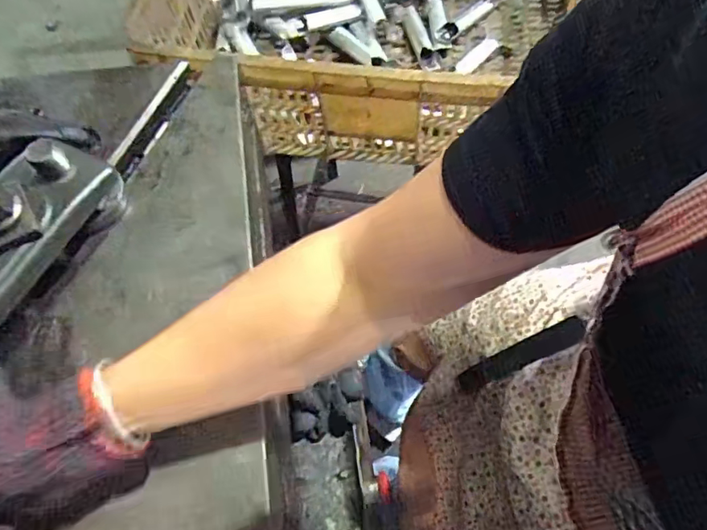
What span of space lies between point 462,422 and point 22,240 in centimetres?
44.4

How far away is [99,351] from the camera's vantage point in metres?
0.45

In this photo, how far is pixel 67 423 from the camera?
0.32m

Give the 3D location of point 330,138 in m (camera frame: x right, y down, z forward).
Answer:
(-0.029, -0.170, 0.712)

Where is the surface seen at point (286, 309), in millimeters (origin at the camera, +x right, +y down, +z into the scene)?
(-39, 26, 318)

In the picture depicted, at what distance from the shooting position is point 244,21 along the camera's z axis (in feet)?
2.74

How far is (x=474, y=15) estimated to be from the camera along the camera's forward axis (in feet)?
2.65

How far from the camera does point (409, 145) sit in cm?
71.0

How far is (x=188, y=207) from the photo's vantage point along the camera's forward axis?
49.9cm

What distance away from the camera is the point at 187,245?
0.48 metres

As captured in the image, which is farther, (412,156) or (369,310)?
(412,156)

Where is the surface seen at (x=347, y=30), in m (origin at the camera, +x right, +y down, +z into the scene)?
(-0.008, -0.355, 0.794)

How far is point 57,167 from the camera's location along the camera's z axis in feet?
1.41

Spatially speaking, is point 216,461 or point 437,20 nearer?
point 216,461

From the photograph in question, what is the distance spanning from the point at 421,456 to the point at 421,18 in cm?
63.1

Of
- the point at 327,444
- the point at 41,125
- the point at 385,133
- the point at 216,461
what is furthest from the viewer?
the point at 385,133

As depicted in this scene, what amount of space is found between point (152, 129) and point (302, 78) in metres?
0.17

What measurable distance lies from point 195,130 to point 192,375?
0.30m

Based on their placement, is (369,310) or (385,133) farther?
(385,133)

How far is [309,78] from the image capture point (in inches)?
23.65

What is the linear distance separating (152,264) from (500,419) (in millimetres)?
357

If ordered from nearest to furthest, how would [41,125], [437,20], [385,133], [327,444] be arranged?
[41,125], [327,444], [385,133], [437,20]

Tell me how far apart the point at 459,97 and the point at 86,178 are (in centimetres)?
38.6
